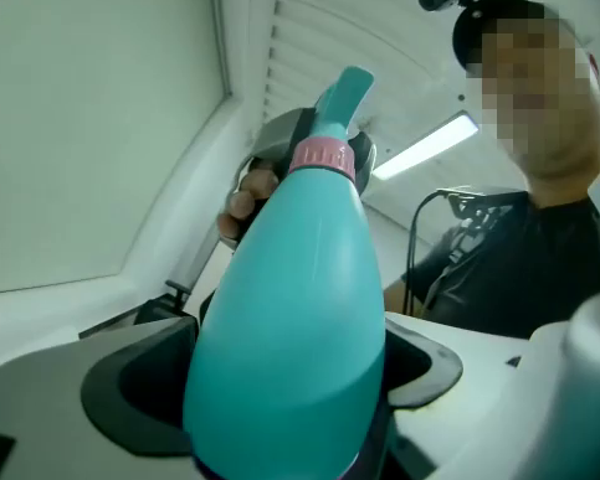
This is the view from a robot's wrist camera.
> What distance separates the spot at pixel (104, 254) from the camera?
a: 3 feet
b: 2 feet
a
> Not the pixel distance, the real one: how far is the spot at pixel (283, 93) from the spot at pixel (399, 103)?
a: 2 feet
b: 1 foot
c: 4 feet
c
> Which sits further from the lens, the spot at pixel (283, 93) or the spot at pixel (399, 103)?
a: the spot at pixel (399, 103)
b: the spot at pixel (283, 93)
b
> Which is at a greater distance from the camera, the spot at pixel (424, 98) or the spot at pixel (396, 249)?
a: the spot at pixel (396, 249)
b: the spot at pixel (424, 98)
a
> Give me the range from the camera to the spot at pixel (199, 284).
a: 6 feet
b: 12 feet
a
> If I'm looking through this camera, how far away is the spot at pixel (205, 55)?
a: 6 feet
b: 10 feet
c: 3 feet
c
